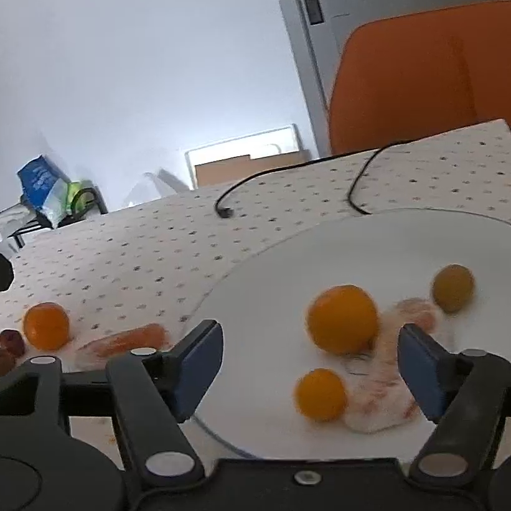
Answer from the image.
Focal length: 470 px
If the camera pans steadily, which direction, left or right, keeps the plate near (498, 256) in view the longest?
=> Right
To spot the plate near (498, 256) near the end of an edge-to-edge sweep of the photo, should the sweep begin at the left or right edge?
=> Left
